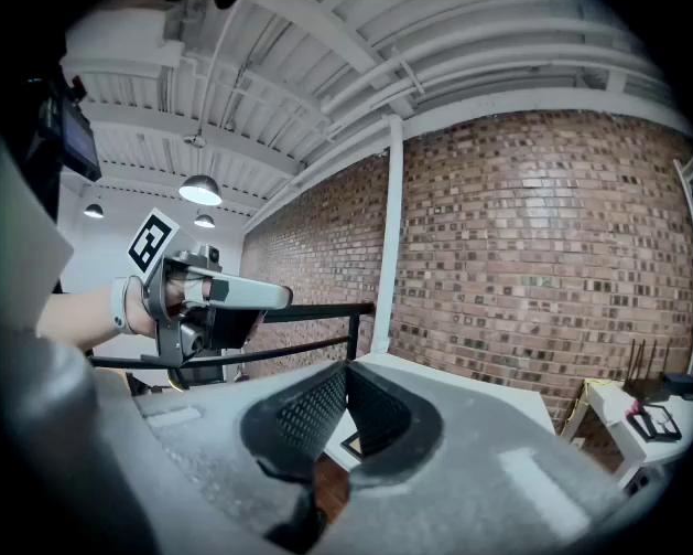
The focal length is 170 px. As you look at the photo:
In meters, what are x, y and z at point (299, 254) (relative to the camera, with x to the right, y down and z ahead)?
(-0.588, -0.288, 2.015)

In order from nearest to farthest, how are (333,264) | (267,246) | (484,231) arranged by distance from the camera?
1. (484,231)
2. (333,264)
3. (267,246)

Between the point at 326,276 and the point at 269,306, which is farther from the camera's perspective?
the point at 326,276

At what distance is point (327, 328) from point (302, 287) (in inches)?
23.75

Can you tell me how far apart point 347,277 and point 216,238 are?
13.146 feet

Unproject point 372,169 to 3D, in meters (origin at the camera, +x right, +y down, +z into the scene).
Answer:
(0.240, -0.991, 1.363)

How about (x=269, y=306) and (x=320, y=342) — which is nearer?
(x=269, y=306)

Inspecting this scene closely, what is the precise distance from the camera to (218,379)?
325.4 centimetres

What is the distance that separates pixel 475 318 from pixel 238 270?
4761 millimetres

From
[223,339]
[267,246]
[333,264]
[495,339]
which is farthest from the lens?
[267,246]

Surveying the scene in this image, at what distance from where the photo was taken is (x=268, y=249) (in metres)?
2.733

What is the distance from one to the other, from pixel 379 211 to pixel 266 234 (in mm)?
2423

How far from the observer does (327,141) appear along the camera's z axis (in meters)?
1.778

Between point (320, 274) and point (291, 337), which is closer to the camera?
point (320, 274)

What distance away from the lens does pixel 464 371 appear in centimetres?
75.9

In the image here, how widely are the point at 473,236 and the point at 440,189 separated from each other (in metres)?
0.397

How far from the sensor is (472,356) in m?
0.746

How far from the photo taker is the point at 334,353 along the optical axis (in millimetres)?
1471

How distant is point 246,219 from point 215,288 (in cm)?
495.7

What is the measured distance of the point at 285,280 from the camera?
2.184 meters

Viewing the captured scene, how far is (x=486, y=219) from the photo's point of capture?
757 millimetres

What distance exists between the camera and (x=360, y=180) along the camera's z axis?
1.449 meters

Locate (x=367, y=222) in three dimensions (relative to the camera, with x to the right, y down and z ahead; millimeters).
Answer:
(175, -462, 1349)
